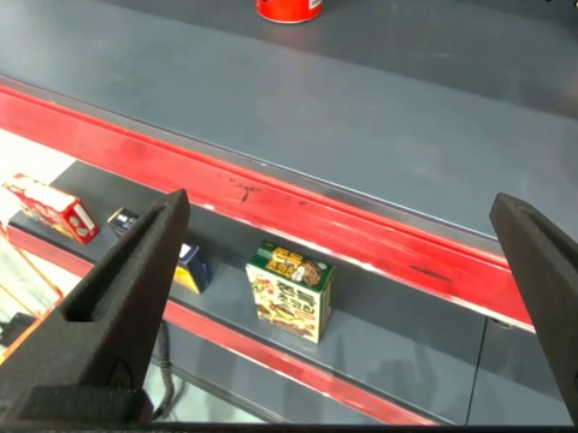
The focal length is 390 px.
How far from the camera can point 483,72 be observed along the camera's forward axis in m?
0.338

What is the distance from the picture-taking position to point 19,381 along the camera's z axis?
67 millimetres

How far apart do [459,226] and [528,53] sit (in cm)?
23.1

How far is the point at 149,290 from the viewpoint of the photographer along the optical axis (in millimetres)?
96

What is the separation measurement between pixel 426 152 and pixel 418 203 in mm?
51

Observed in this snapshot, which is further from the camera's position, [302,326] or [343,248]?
[302,326]

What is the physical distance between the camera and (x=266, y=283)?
1.772ft

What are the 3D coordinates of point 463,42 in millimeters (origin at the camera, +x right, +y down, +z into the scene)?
(172, -170, 367)

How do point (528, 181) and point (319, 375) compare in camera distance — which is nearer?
point (528, 181)

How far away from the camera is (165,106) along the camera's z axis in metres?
0.324

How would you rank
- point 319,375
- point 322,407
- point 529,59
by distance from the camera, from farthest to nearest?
1. point 322,407
2. point 319,375
3. point 529,59

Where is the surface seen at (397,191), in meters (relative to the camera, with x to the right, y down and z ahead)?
(0.076, -0.016, 0.263)

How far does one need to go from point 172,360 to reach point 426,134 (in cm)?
86.0

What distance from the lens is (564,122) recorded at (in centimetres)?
29.6

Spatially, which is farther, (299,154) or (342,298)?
(342,298)

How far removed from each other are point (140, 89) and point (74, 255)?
482 mm

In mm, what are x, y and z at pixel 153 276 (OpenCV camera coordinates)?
(-33, 15, 99)

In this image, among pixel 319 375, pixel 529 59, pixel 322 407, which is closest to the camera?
pixel 529 59

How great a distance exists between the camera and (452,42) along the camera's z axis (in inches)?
14.48

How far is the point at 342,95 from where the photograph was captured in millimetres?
325

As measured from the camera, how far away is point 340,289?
641 millimetres

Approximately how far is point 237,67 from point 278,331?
410 millimetres

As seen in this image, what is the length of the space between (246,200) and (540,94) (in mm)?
266
